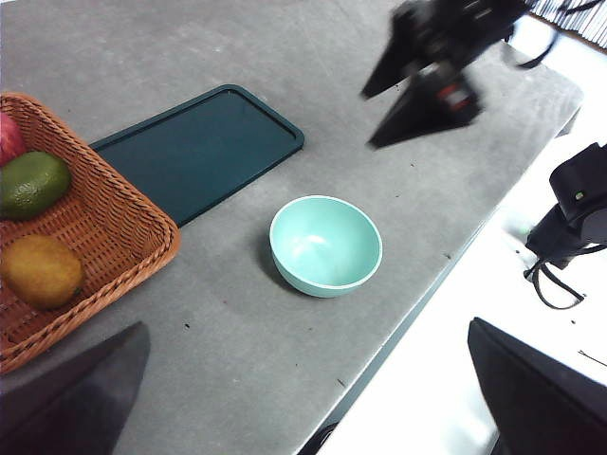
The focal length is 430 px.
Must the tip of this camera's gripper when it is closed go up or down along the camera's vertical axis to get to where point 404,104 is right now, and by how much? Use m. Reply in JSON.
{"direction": "up", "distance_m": 0.131}

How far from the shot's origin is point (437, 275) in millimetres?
516

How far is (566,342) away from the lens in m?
0.482

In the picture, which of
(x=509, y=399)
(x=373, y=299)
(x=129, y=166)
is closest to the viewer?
(x=509, y=399)

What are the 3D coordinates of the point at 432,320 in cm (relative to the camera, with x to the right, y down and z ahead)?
(13.4, 10.2, 47.4)

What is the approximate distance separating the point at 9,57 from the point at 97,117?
0.180 metres

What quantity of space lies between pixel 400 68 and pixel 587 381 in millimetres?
354

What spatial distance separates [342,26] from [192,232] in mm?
574

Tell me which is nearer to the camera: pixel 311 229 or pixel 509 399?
pixel 509 399

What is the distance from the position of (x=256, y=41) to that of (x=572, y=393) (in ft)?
2.549

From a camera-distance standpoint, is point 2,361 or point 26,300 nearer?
point 2,361

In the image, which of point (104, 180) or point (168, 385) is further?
point (104, 180)

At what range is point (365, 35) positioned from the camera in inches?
33.04

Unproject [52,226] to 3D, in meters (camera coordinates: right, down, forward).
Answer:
(-0.266, -0.002, 0.447)

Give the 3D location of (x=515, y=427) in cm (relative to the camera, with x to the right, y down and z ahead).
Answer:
(4.7, 4.5, 9.9)

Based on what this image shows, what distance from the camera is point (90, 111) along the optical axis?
57.4 centimetres

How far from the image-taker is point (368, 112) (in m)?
0.692

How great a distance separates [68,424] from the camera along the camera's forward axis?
88 millimetres

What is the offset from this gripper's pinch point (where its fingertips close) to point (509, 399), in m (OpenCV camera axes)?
(0.045, 0.010, -0.023)

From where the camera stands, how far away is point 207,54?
70.3 cm

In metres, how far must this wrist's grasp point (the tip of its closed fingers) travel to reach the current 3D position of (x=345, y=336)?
0.334

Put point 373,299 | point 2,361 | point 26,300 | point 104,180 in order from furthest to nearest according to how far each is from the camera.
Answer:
point 373,299
point 104,180
point 26,300
point 2,361

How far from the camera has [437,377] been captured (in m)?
0.433

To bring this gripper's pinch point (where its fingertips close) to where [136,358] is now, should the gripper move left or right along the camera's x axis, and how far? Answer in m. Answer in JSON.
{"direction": "left", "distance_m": 0.047}

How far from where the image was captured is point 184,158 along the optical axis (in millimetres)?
549

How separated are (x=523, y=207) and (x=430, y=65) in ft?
1.136

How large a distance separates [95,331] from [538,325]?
466 mm
